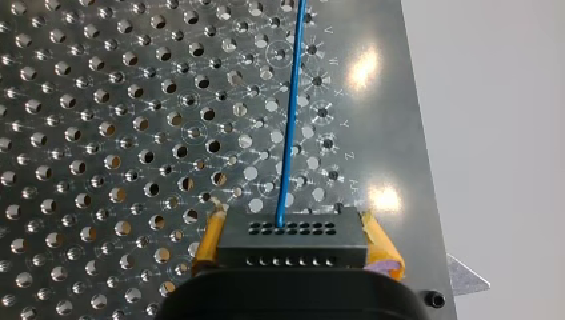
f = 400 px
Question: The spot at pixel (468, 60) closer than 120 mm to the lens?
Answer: No.

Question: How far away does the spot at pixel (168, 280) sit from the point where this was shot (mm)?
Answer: Somewhere near 240 mm.

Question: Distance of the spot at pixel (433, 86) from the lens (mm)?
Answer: Approximately 264 mm.

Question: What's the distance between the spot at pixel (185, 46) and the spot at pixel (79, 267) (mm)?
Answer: I get 146 mm.

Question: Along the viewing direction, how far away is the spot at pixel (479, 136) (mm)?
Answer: Depth: 268 mm.

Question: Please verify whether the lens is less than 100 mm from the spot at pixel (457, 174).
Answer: No.

